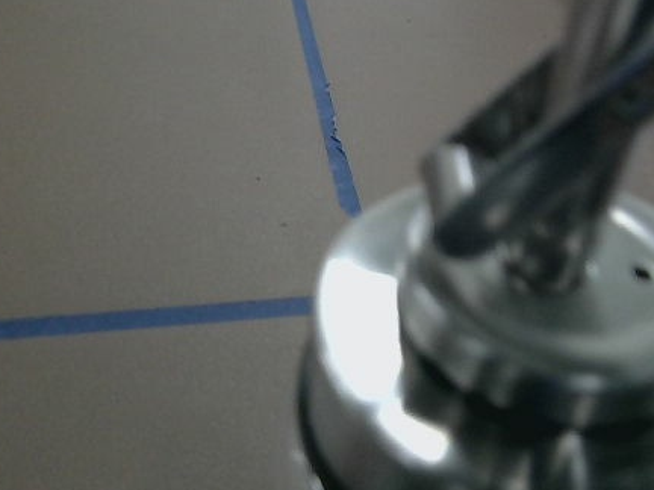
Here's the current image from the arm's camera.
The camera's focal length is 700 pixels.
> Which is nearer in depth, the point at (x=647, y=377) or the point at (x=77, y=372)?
The nearer one is the point at (x=647, y=377).
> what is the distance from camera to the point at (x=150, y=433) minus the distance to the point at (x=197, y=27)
My estimate is -22.2 cm.
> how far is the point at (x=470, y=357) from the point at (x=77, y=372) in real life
Around 17.5 cm, point to point.
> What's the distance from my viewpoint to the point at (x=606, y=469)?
That's 13.3 cm.
